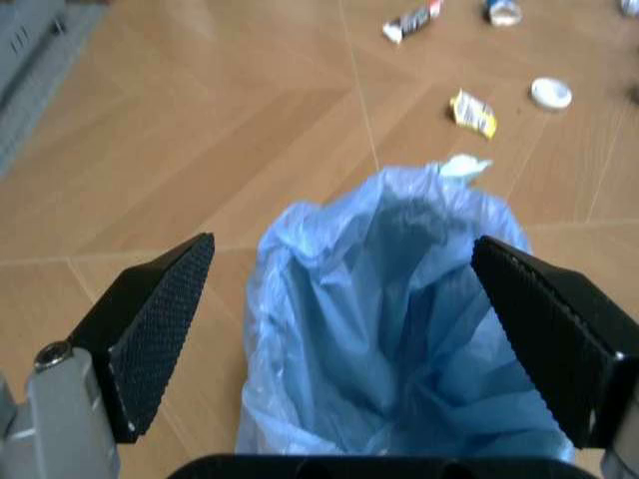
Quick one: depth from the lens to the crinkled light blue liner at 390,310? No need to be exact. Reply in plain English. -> 0.39 metres, roughly.
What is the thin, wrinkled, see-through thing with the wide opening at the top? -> It is a plastic bag lining a bin.
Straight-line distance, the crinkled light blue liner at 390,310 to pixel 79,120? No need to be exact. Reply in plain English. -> Estimated: 0.81 metres.
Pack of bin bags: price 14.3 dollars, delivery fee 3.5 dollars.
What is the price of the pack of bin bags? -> The pack of bin bags costs 14.3 dollars.
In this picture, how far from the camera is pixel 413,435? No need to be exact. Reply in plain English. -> Approximately 0.41 metres.
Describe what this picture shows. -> A robot gripper is held over a bin with a blue plastic bag in it, and a few wrappers and other small bits of litter lie on the wood-look floor beyond.
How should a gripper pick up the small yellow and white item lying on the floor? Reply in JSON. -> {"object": "small yellow and white item", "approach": "from above", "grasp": "close the fingers on its opposite sides", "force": "gentle", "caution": "lower slowly to avoid hitting the floor"}
